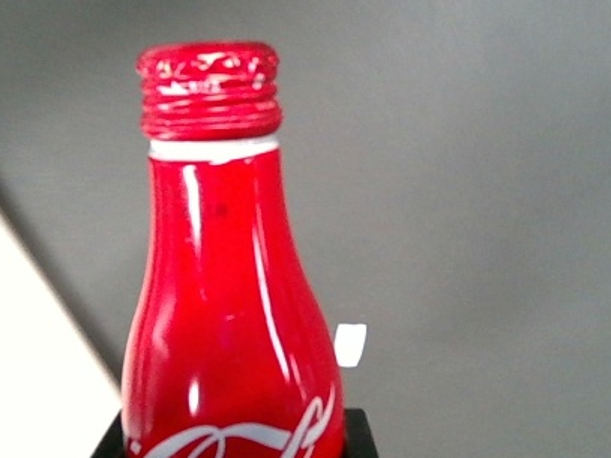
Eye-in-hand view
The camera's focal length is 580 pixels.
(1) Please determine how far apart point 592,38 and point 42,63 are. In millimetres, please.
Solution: The distance is about 324 millimetres.
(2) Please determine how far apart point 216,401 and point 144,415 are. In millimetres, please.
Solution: The distance is about 17 millimetres.
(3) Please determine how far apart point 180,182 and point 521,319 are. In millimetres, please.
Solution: The distance is about 329 millimetres.
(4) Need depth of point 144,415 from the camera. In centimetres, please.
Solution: Close to 11.0 centimetres.
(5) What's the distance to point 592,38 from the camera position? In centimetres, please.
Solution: About 34.8 centimetres from the camera.
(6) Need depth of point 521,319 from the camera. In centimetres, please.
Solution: It's 38.2 centimetres away.
